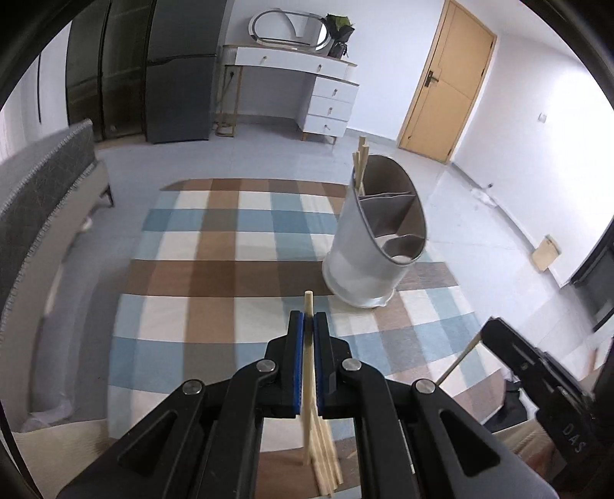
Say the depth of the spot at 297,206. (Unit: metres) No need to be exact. Around 0.45m.
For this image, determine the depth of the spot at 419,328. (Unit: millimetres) 316mm.
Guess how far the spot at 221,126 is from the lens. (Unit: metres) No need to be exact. Estimated at 1.61m.
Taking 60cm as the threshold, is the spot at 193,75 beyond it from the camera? Yes.
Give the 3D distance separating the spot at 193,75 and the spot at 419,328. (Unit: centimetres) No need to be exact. It's about 167cm.
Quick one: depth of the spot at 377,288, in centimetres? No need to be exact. Roughly 28cm from the viewpoint.
